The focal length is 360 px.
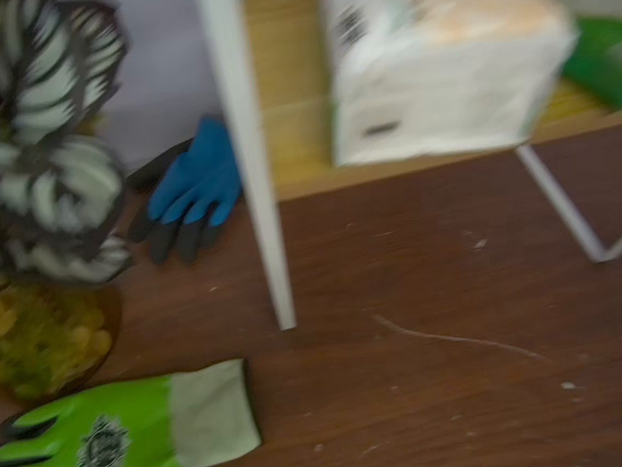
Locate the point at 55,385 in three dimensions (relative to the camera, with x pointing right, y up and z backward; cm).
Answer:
(-21.5, -11.9, -26.8)

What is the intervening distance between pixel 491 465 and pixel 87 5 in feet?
1.185

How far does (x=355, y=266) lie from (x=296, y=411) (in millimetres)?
137

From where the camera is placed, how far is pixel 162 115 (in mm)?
431

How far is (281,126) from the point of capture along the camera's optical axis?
207 mm

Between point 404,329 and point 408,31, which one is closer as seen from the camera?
point 408,31

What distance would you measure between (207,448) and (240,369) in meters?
0.059

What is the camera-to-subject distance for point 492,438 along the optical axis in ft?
0.887

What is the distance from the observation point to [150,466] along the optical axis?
0.767 feet

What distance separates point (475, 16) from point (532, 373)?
0.829 ft

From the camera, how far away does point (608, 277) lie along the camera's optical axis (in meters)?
0.347

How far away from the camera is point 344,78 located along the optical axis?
16.1 cm

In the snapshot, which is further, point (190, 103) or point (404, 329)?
point (190, 103)

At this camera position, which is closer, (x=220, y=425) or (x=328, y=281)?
(x=220, y=425)

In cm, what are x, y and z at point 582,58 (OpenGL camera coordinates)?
(13.5, 8.1, -21.7)

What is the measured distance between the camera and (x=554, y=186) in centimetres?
40.5

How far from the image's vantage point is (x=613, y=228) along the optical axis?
37.6 cm
